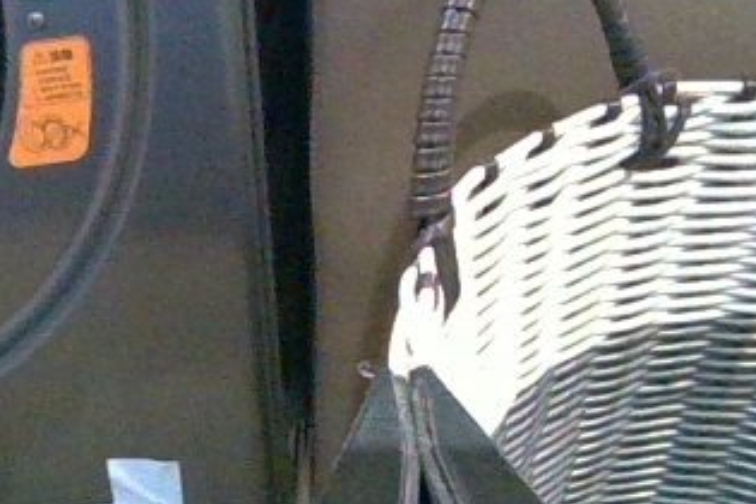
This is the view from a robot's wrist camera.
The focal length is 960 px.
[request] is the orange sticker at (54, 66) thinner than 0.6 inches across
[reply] no
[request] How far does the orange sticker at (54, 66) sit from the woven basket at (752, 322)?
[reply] ~13.1 inches
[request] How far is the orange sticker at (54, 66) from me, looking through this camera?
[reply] ~16.2 inches
